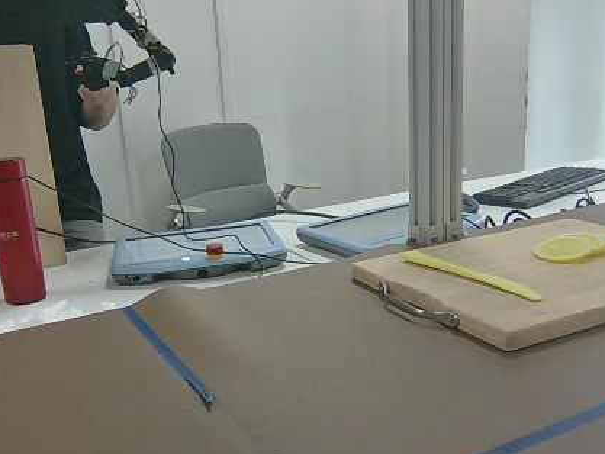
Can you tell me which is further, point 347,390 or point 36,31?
point 36,31

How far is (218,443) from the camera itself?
42.9cm

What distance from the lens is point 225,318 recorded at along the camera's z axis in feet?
2.114

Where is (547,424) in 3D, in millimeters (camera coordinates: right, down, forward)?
(157, 127, 434)

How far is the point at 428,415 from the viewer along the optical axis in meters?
0.452

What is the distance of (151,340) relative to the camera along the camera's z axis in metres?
0.603

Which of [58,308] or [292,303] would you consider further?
[58,308]

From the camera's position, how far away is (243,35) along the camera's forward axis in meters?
2.731

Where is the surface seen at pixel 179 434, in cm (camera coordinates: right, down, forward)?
(-8.2, 13.8, 44.1)

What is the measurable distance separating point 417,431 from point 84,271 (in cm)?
88.9

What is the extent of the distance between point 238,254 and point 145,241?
0.230m

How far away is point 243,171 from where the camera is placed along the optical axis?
2.616 meters

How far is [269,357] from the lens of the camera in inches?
21.84

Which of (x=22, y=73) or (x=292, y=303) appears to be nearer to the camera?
(x=292, y=303)

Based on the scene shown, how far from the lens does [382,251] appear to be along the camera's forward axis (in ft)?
2.685

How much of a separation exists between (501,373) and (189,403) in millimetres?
232

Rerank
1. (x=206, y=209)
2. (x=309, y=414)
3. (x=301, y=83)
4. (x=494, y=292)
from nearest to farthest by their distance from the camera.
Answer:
(x=309, y=414) → (x=494, y=292) → (x=206, y=209) → (x=301, y=83)

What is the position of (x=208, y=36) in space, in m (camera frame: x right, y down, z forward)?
(-0.369, -0.742, 2.657)

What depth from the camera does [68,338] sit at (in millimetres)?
617

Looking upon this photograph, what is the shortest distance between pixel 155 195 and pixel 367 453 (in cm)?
235.7

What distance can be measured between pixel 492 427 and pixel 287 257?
787 mm

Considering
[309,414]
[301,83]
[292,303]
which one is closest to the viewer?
[309,414]

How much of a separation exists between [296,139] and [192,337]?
239.4cm
